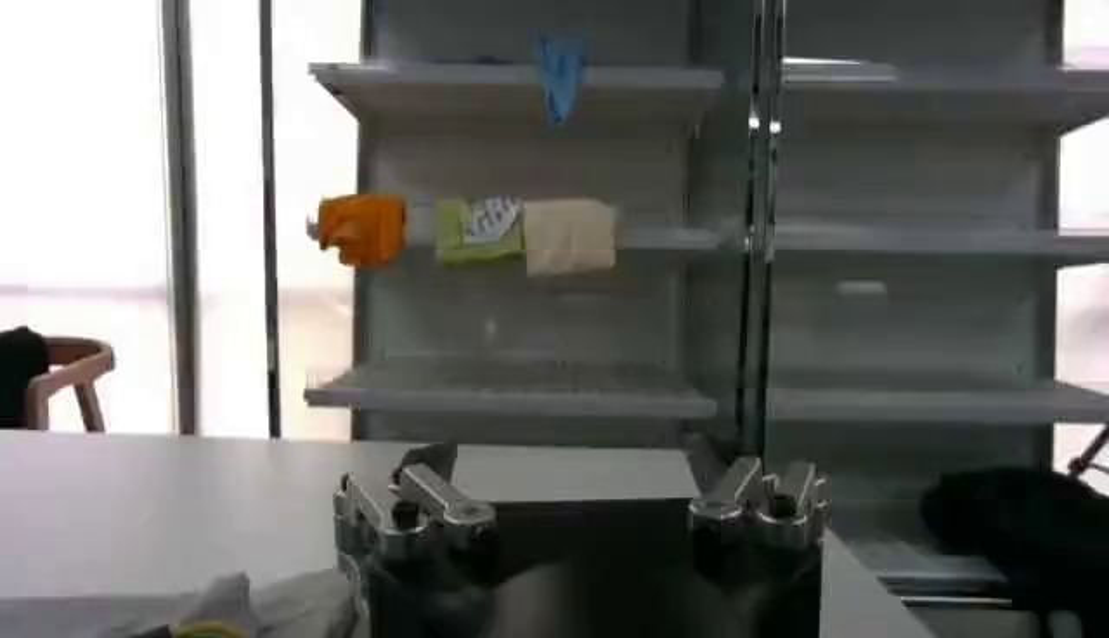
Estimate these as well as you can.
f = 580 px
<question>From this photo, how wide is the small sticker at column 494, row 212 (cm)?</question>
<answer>11cm</answer>
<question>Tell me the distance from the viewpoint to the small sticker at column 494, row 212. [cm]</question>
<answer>121cm</answer>
